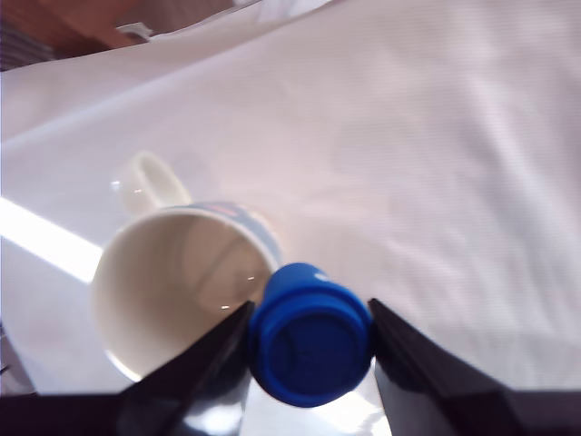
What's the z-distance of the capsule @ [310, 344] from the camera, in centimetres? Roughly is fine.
10 centimetres.
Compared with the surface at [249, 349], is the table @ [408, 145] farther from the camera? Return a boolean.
True
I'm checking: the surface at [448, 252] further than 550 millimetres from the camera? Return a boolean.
False
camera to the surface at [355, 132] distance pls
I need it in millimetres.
239 millimetres.
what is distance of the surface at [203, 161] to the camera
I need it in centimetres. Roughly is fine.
24 centimetres.
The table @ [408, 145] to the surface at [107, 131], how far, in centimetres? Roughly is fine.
18 centimetres.
